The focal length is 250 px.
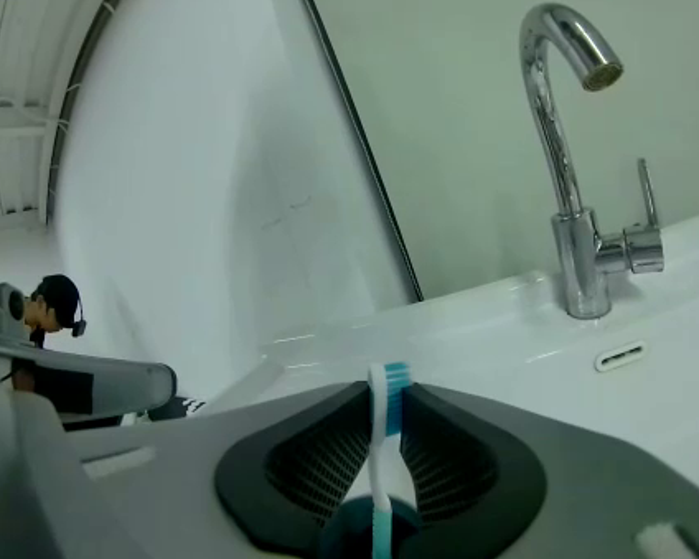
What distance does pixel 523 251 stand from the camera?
0.39 metres

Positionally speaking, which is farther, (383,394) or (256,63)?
(256,63)

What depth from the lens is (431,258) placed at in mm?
467

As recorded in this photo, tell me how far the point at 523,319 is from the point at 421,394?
0.23 m

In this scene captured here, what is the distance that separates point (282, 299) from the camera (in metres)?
0.45

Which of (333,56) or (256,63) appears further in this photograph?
(333,56)

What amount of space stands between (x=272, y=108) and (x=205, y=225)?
284mm

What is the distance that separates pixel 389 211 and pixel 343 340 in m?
0.27

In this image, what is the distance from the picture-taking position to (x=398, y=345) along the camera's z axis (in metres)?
0.33

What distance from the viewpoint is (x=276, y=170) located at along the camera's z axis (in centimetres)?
39.3

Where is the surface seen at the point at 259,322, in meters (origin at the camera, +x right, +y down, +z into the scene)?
(-0.180, 0.085, 0.495)

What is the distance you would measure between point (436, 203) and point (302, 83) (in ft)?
1.07

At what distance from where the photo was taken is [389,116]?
1.432 ft

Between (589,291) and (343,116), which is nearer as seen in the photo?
(589,291)

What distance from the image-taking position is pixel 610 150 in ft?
0.89

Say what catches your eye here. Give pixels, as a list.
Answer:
- toothbrush (381, 470)

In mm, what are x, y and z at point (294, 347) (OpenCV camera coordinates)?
(-95, 115, 422)

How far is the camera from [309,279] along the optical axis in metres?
0.41
